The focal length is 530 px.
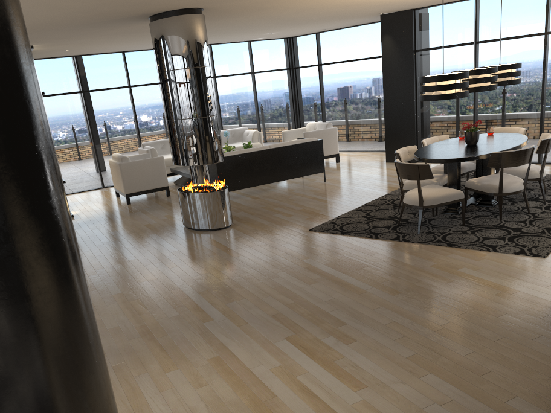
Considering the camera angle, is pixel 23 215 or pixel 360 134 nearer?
pixel 23 215

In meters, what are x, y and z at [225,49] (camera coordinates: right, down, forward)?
(-1.16, -3.57, 12.68)

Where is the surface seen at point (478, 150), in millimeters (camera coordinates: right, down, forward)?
(2413, -654, 6472)

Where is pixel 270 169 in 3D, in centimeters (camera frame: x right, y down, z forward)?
(-8, -61, 915)

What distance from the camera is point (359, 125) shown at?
12.7 metres

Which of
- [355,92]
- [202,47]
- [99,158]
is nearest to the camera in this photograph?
[202,47]

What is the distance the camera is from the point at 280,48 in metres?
13.3

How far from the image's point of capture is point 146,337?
13.7 feet

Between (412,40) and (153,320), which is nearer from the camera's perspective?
(153,320)

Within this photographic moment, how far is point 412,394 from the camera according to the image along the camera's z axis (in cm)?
305

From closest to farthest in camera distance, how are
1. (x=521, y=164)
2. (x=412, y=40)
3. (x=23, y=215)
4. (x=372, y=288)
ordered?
(x=23, y=215), (x=372, y=288), (x=521, y=164), (x=412, y=40)

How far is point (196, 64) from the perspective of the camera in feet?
22.0

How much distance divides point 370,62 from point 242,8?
5.61 meters

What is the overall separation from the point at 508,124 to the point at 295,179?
380cm

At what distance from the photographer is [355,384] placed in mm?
3212

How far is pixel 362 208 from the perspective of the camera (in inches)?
294

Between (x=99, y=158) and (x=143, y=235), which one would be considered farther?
(x=99, y=158)

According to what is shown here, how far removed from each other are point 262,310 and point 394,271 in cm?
138

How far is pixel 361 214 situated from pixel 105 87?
7000 millimetres

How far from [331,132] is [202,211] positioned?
5.03 metres

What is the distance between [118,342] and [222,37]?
8180 mm

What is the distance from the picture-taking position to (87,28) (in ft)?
24.0

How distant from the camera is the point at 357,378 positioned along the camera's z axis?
3276 mm
